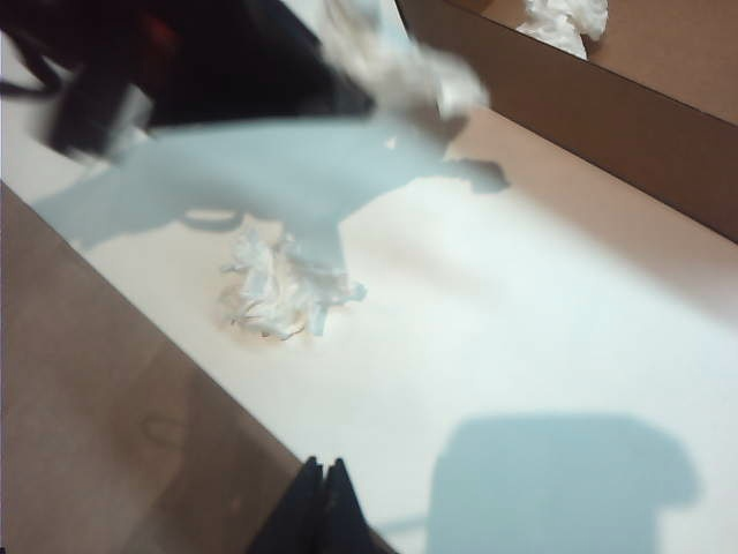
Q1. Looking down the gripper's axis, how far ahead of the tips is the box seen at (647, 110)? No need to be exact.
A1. 13 centimetres

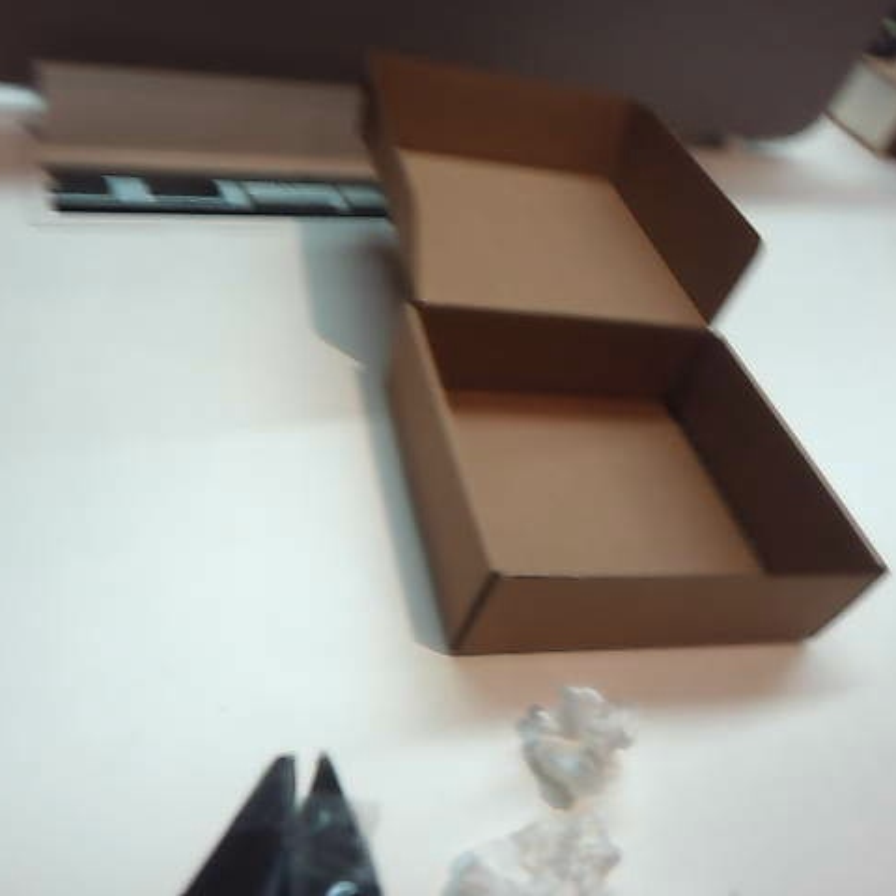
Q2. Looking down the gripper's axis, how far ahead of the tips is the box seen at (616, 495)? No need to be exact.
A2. 35 centimetres

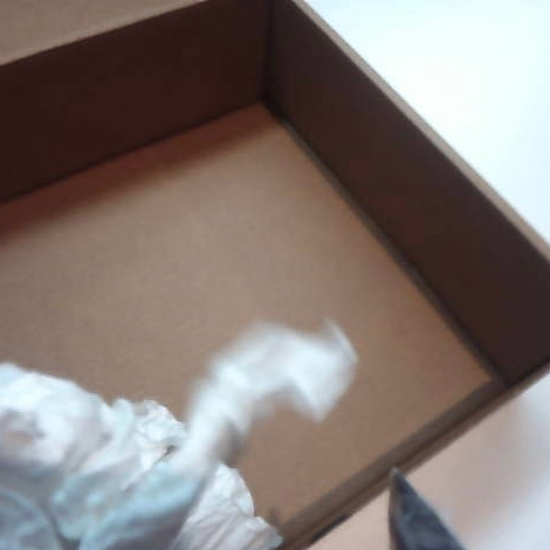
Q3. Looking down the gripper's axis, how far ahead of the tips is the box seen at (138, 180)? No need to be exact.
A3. 17 centimetres

